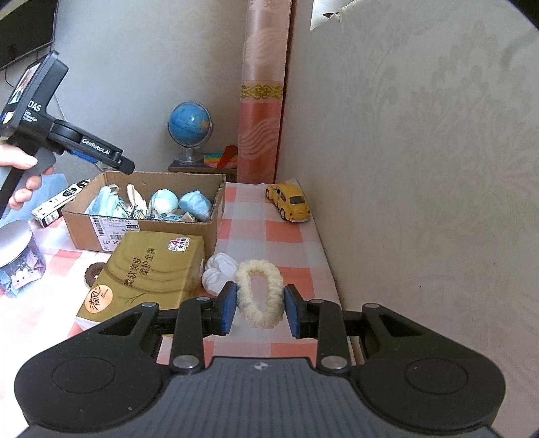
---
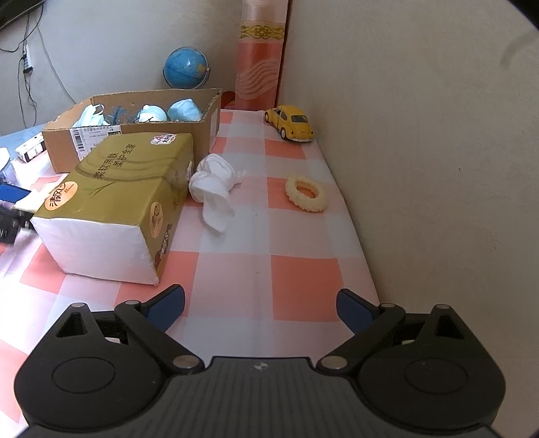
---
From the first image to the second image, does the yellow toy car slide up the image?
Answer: yes
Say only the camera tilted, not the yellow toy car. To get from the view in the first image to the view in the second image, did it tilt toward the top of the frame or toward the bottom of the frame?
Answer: toward the bottom of the frame
